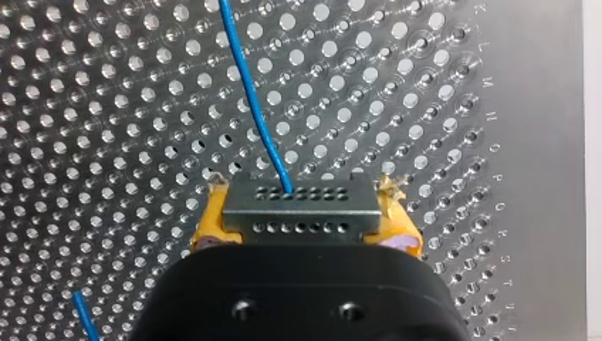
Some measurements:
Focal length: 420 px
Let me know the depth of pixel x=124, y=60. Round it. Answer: ~27 cm
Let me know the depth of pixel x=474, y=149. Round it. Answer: ~26 cm
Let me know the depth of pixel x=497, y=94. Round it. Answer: ~24 cm
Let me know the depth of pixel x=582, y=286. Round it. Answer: ~28 cm
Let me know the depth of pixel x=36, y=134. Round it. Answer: ~30 cm
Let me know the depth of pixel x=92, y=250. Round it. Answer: ~34 cm
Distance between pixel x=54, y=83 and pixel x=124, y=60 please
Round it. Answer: ~6 cm
